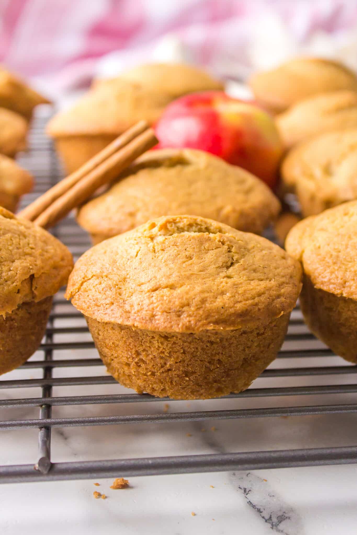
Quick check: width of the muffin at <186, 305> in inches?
3.2

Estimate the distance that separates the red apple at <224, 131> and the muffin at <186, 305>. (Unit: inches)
5.8

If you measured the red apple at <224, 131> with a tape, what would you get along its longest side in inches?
2.4

